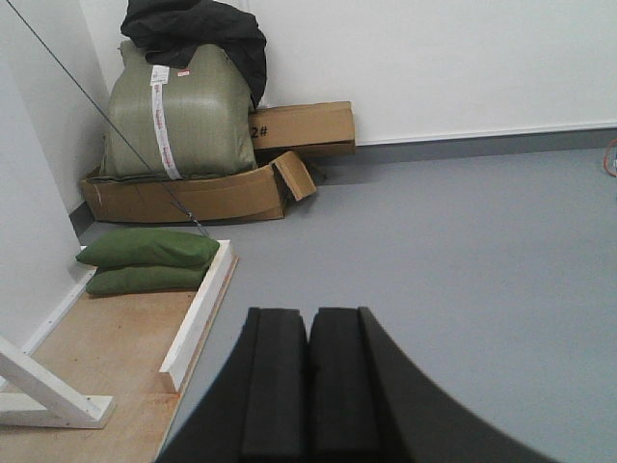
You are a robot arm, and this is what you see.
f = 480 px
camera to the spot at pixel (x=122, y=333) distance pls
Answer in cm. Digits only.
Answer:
149.2
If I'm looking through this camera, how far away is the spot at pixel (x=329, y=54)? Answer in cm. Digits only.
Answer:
223.9
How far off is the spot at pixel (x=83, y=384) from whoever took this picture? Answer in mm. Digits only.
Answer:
1323
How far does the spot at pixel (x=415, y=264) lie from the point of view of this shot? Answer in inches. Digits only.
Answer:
65.2
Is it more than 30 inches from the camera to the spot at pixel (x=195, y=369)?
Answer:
Yes
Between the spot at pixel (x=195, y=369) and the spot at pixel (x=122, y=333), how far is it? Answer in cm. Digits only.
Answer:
30.8
